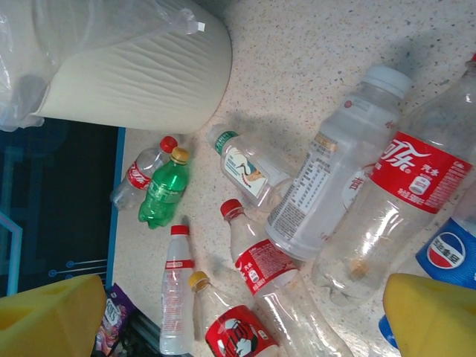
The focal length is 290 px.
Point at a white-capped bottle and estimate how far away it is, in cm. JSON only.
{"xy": [351, 140], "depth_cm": 25.6}
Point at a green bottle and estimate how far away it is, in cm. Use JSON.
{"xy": [169, 181], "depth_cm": 51.1}
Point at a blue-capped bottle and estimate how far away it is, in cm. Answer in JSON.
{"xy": [445, 259], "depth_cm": 20.5}
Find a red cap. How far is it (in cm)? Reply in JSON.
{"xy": [169, 143], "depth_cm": 52.8}
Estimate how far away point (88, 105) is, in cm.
36.6
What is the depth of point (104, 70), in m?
0.340
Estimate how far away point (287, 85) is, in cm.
38.9
